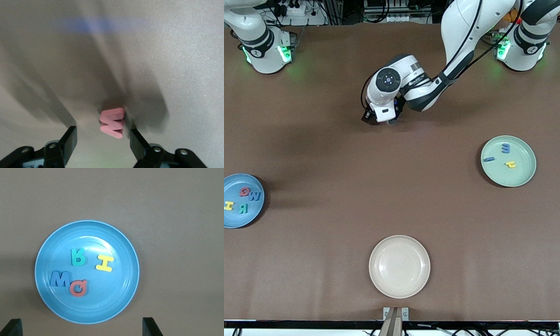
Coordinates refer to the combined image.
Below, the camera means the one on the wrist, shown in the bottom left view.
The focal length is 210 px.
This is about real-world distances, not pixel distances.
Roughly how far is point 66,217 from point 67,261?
0.281 ft

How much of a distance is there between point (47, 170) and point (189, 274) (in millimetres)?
356

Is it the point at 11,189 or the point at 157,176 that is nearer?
the point at 11,189

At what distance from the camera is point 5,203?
0.382 meters

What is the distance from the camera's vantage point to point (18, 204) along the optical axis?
385mm

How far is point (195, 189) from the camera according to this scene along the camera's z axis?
429 millimetres

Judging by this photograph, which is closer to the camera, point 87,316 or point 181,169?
point 87,316

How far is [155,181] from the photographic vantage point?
418 mm

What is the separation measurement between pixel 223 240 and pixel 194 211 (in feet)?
0.286

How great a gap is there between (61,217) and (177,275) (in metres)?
0.263

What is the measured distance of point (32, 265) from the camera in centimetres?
39.3

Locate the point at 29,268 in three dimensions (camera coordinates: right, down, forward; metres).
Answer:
(-0.162, 0.033, 0.392)

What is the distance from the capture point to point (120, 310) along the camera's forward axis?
39.2 cm

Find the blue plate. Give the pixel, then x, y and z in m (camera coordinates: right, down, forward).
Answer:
(121,297), at (0.018, 0.089, 0.403)

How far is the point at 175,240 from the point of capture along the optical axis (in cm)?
42.8

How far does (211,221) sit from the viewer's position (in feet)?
1.431

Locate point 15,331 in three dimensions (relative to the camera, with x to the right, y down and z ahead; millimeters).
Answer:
(-65, 54, 133)

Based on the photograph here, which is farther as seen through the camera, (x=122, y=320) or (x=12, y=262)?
(x=122, y=320)
